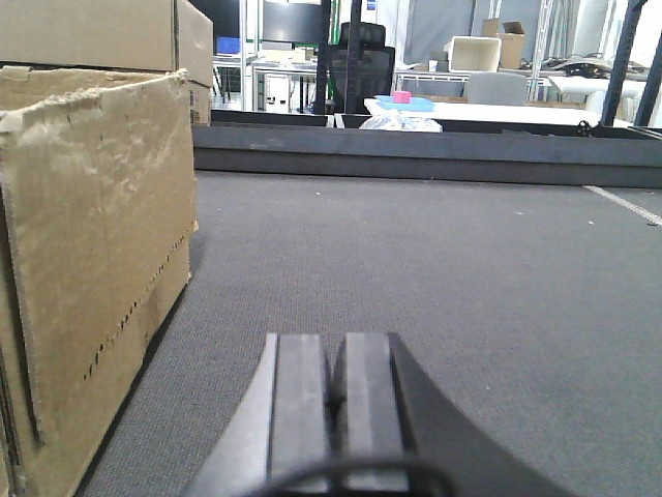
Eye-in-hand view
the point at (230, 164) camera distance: 911 mm
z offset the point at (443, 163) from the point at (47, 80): 481 mm
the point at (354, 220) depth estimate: 709 mm
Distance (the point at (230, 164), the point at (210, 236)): 308 mm
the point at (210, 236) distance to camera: 632 mm
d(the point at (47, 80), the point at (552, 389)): 483 mm
